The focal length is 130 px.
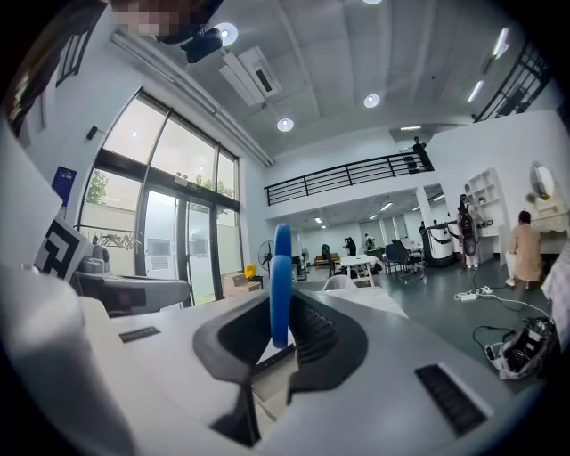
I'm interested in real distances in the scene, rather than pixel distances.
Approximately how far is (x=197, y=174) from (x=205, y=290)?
2.60 meters

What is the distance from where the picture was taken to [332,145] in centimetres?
410.2

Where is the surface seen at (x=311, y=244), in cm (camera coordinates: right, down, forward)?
(142.9, 105.3, 729.6)

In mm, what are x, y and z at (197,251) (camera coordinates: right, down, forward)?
(-1778, 528, 2403)

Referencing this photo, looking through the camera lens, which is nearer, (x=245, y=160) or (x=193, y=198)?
(x=193, y=198)

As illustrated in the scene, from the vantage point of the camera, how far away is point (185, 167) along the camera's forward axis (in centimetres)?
242.6

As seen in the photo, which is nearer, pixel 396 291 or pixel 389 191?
pixel 396 291

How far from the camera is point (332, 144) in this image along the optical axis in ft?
13.47

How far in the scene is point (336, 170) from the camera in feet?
13.02

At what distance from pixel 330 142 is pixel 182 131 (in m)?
4.48

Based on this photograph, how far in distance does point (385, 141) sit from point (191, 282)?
6466mm

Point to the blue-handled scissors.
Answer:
[280, 285]

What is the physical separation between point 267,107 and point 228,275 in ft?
16.51

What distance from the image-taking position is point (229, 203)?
11.328 ft

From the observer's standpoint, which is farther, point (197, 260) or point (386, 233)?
point (386, 233)

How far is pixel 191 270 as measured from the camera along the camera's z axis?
218.4 centimetres

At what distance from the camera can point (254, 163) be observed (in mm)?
4558

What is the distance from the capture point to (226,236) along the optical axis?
323.8 centimetres
